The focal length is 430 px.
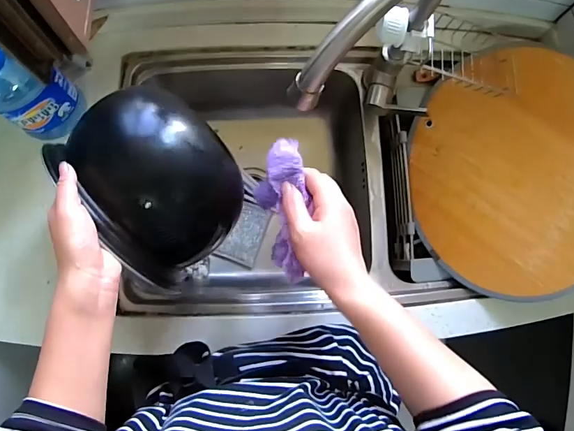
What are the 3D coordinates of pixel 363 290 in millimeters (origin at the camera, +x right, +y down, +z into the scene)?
(67, 66, 368)

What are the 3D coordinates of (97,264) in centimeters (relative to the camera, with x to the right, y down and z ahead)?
(-16.2, 4.5, 34.2)

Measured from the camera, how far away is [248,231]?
2.684ft

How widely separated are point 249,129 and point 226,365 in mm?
517

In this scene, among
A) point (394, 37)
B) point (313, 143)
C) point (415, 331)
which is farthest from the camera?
point (313, 143)

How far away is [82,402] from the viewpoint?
0.322 metres

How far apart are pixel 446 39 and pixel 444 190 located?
9.38 inches

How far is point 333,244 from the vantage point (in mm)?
380

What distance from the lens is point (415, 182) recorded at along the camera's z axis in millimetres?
687

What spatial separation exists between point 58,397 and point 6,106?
39.4cm

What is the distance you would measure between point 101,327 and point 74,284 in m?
0.047

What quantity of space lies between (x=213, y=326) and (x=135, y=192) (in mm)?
270

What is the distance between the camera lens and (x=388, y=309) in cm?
36.3

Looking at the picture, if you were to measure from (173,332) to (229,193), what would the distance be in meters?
0.259

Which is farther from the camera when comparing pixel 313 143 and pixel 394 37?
pixel 313 143

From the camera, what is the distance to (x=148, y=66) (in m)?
0.661

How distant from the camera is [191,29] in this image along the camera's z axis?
2.065ft

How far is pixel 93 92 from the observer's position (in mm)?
640

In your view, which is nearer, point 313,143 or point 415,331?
point 415,331

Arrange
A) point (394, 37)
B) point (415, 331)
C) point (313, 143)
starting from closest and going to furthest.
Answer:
1. point (415, 331)
2. point (394, 37)
3. point (313, 143)

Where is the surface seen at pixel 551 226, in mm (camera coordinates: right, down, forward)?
(405, 24, 565)

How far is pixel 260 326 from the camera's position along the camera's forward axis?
58.1cm

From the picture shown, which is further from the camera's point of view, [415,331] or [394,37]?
[394,37]
